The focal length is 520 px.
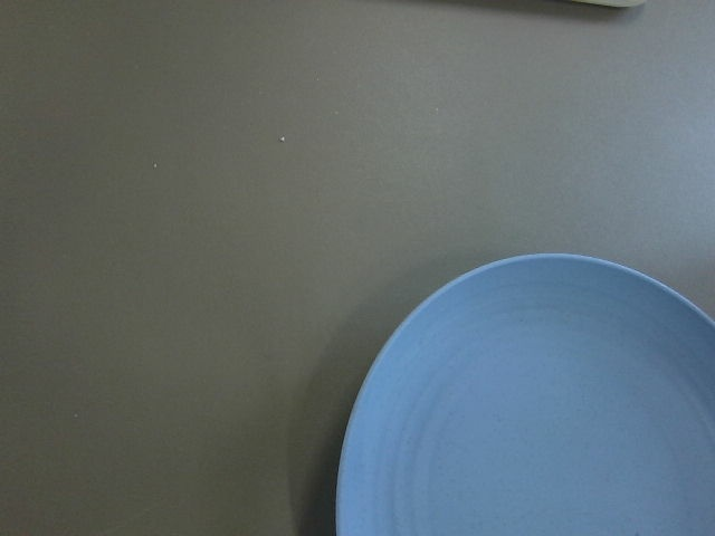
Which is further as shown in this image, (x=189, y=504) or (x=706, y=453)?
(x=706, y=453)

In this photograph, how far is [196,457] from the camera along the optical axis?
0.722 feet

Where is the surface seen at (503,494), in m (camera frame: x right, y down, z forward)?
(0.066, 0.102, 0.237)

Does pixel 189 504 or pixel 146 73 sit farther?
pixel 146 73

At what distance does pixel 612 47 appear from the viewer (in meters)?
0.353

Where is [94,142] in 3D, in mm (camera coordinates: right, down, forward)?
(-131, -64, 257)

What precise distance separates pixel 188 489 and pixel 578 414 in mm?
185

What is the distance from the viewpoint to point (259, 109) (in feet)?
0.924

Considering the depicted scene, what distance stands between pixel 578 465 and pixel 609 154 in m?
0.187

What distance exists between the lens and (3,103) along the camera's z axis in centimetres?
25.4

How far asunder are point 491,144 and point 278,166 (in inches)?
4.93

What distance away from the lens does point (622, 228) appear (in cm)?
30.4

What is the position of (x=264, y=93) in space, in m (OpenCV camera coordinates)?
(-0.052, -0.098, 0.286)

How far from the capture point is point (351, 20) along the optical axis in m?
0.315

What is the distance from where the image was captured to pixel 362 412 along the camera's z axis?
0.702 feet

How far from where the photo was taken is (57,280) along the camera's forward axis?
232 millimetres

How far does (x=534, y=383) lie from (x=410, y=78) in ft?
0.613

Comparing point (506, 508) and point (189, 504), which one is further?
point (506, 508)

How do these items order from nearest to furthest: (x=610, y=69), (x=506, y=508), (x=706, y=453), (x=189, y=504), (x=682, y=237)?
(x=189, y=504) → (x=506, y=508) → (x=706, y=453) → (x=682, y=237) → (x=610, y=69)

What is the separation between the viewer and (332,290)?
0.841 ft

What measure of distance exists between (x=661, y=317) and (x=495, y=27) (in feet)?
0.679

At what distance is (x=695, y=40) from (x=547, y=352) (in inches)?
10.92

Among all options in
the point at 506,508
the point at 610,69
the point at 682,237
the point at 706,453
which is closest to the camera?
the point at 506,508
